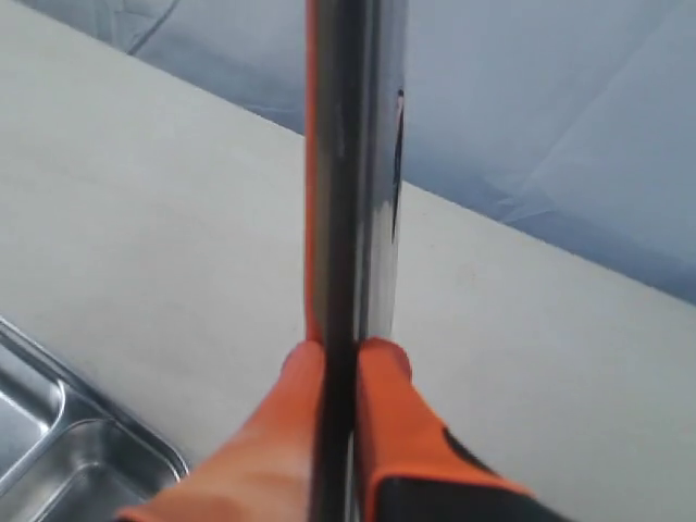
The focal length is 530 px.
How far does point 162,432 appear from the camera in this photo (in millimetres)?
348

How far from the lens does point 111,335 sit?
0.380m

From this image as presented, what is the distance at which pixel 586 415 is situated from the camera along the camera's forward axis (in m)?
0.458

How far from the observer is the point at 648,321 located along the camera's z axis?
22.22 inches

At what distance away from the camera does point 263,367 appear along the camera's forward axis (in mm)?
399

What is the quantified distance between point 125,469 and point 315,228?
0.966ft

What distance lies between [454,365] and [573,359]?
12.7cm

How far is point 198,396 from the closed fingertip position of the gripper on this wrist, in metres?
0.281

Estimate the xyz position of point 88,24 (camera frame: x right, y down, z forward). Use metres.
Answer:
(-0.289, -0.240, 0.608)

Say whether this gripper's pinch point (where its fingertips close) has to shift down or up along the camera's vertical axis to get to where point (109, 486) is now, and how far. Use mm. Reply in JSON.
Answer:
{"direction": "down", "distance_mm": 116}

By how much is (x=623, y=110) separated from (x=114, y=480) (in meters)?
0.496

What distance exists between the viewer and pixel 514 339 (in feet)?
1.607

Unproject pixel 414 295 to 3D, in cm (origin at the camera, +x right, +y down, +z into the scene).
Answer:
(6.3, 5.2, 48.8)

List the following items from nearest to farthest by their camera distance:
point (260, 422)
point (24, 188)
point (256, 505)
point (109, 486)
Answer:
point (256, 505), point (260, 422), point (109, 486), point (24, 188)

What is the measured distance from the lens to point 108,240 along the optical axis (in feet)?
1.403

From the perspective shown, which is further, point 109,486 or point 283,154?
point 283,154

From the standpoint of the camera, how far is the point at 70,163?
1.524 ft

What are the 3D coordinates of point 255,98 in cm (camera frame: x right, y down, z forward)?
(-10.2, -15.7, 60.3)

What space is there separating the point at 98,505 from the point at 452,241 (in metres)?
0.378

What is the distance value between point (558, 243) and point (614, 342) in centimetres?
12.5

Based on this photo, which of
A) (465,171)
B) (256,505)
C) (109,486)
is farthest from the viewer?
(465,171)

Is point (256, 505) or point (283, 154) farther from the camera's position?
point (283, 154)

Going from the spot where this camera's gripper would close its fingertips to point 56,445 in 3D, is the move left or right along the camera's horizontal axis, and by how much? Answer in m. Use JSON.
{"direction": "left", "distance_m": 0.166}

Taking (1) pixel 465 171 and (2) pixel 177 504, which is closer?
(2) pixel 177 504

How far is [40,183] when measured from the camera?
17.43 inches

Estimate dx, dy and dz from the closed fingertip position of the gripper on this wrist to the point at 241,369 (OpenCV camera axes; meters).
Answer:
(-0.076, 0.064, 0.272)

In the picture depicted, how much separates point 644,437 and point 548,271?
177 mm
